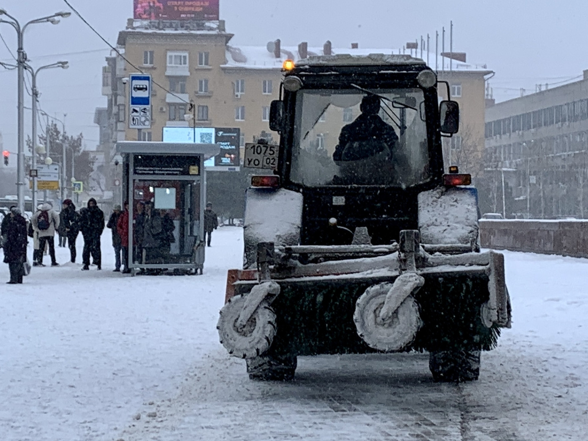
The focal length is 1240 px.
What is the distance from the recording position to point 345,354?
10329mm

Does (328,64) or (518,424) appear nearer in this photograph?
(518,424)

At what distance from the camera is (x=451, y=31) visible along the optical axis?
79131 millimetres

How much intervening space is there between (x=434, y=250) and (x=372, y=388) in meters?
1.51

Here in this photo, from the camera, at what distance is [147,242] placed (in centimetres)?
3001

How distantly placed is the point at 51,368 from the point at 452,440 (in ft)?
16.7

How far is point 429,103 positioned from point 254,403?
3074mm

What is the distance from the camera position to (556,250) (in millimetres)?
36049

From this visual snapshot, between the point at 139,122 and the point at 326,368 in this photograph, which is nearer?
the point at 326,368

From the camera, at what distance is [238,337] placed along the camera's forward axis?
378 inches

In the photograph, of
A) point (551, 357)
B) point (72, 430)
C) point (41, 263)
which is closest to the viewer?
point (72, 430)

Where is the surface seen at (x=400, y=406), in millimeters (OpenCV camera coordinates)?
(849, 1497, 10069)

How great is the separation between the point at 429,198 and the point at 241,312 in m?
2.23

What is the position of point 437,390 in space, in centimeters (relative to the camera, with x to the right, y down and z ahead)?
(125, 149, 1098)

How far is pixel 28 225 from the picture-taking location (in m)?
26.5

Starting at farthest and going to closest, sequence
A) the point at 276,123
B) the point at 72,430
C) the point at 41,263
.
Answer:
the point at 41,263, the point at 276,123, the point at 72,430

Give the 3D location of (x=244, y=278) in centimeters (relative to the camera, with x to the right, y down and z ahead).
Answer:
(-40, 47, 1007)

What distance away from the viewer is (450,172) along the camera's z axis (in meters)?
11.0

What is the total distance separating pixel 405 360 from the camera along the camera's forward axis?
13.4 meters

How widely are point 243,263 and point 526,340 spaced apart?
5.47 metres

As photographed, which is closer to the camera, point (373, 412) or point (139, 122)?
point (373, 412)

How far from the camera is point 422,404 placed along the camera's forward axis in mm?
10192

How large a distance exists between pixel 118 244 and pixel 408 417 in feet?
71.6
